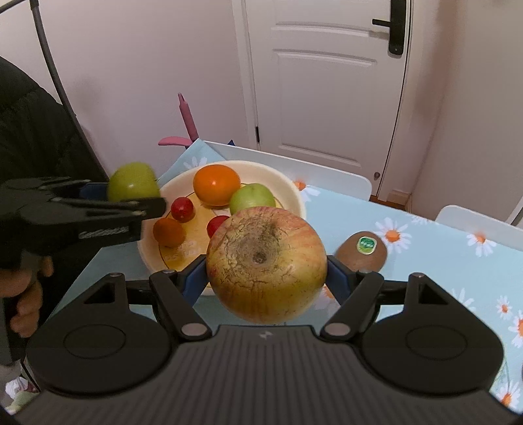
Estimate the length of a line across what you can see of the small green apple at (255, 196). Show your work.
Physical size ~ 4.8 cm
Edge pixels: (229, 201), (272, 193)
Size in pixels = sqrt((272 - 229)**2 + (201 - 193)**2) = 44 px
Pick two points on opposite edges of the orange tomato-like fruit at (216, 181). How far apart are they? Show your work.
Physical size ~ 5.7 cm
Edge pixels: (202, 204), (227, 166)
Size in pixels = sqrt((227 - 202)**2 + (204 - 166)**2) = 45 px
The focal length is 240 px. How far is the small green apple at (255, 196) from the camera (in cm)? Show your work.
Distance from the camera = focal length * physical size / size in pixels = 240 * 4.8 / 44 = 26.2 cm
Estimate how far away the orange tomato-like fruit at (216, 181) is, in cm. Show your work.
Distance from the camera = focal length * physical size / size in pixels = 240 * 5.7 / 45 = 30.4 cm
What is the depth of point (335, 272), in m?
0.11
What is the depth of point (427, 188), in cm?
89.8
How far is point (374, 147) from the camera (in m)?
1.14
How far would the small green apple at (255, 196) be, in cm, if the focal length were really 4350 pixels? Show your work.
Distance from the camera = focal length * physical size / size in pixels = 4350 * 4.8 / 44 = 474.5 cm
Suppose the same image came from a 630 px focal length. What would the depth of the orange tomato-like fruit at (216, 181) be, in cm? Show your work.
Distance from the camera = focal length * physical size / size in pixels = 630 * 5.7 / 45 = 79.8 cm
